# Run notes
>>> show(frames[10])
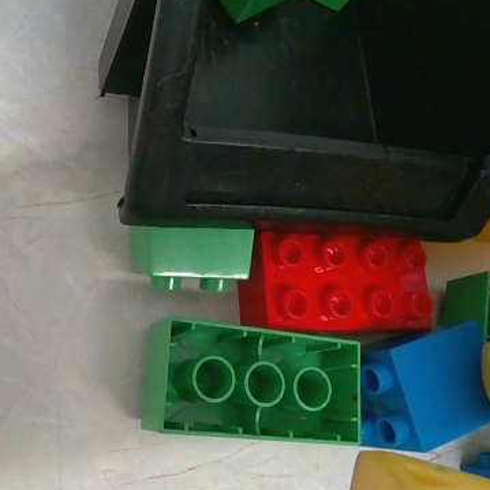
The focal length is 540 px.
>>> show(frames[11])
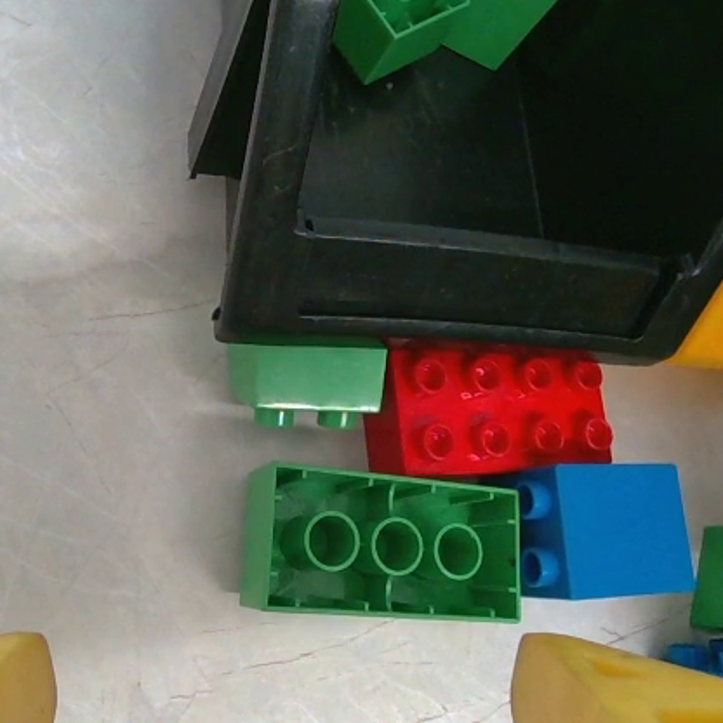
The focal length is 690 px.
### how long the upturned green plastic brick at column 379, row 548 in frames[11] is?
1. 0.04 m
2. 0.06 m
2. 0.06 m

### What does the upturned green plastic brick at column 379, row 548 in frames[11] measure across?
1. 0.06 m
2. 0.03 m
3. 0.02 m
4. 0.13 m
2. 0.03 m

